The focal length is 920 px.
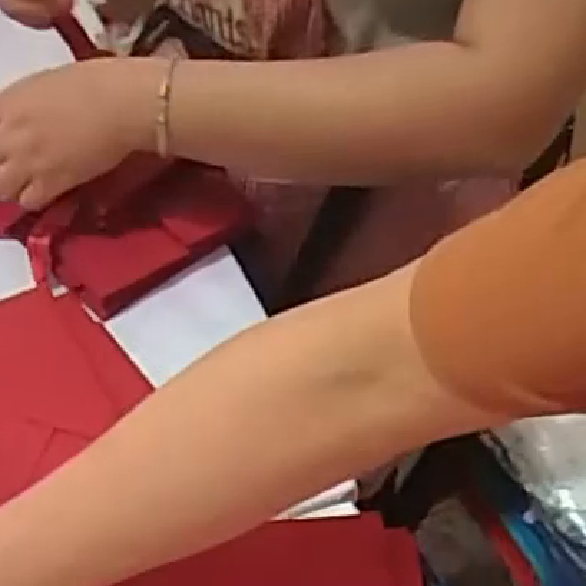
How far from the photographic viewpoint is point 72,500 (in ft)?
1.069

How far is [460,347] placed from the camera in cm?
28.7

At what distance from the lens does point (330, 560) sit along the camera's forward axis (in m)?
0.422

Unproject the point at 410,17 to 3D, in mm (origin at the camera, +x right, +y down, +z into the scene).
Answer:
(70, -170, 628)

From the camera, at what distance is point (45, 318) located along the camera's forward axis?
54.0 centimetres

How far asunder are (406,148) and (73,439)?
26.9 cm

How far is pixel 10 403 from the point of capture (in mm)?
489

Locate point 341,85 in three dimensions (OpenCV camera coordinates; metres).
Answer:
(0.025, -0.117, 0.563)

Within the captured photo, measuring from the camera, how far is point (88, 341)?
1.776 ft

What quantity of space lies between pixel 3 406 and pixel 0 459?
32 mm

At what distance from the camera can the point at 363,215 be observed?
2.291 feet

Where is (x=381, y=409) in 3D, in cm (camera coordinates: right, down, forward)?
(3.0, 4.1, 32.4)

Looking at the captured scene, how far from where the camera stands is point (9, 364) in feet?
1.676

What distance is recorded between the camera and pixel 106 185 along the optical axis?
60.0cm
